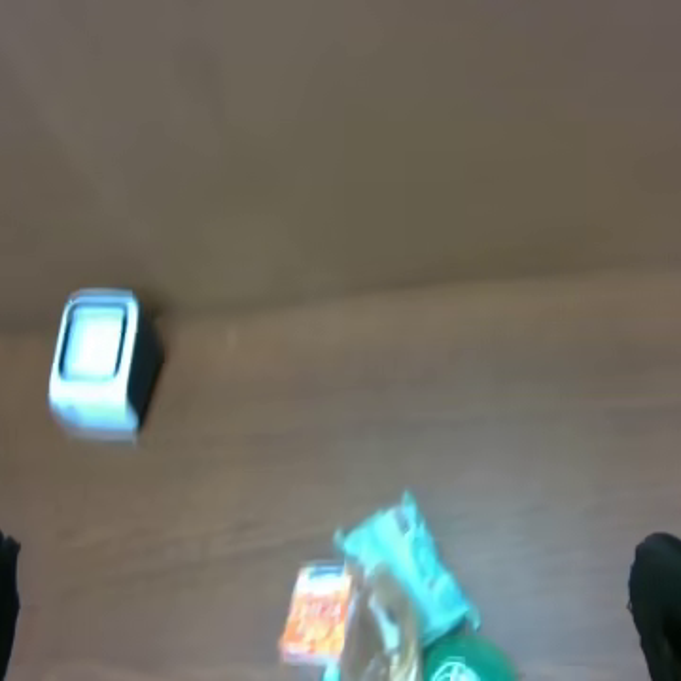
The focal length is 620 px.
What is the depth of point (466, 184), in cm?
58.1
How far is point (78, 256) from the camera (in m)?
0.698
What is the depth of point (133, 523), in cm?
57.8
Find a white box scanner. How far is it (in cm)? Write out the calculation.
Pixel: (106, 349)
Edge pixels: (91, 437), (122, 289)
Size in pixels = sqrt((122 - 91)^2 + (437 - 289)^2) = 151 px
Actual size: about 15.8 cm
Depth = focal length * actual size / size in pixels = 620 * 15.8 / 151 = 64.9 cm
